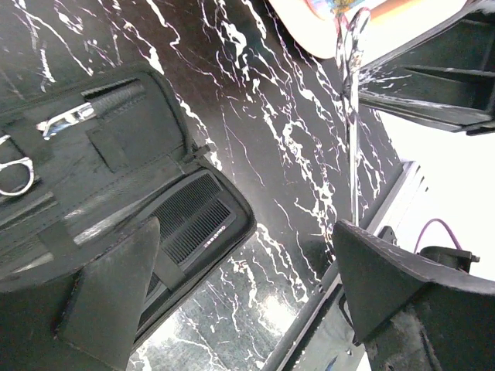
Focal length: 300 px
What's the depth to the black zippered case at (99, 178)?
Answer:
26.3 cm.
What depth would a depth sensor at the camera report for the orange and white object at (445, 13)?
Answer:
50.2 cm.
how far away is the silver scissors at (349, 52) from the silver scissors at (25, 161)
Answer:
24.0 cm.
